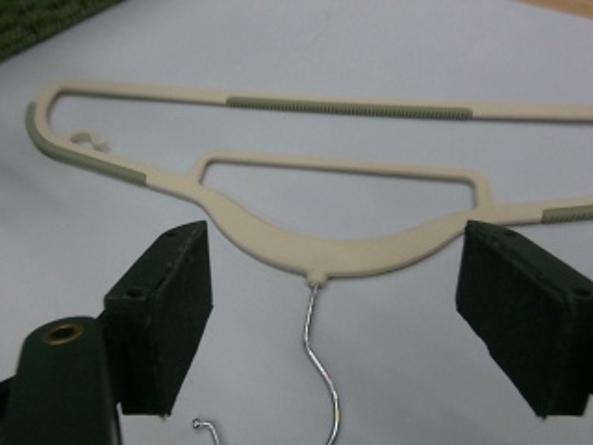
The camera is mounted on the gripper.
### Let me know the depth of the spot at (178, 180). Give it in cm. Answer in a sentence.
Measured from the camera, the spot at (178, 180) is 21.6 cm away.

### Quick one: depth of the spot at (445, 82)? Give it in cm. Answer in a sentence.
The camera sees the spot at (445, 82) at a depth of 25.6 cm.

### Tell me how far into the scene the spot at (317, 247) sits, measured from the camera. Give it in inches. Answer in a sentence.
From the viewpoint of this photo, the spot at (317, 247) is 7.3 in away.

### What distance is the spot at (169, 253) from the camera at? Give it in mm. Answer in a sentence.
The camera is separated from the spot at (169, 253) by 84 mm.

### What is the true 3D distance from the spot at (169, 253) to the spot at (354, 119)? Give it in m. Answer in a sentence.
From the spot at (169, 253) to the spot at (354, 119) it is 0.182 m.

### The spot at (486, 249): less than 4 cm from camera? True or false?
false

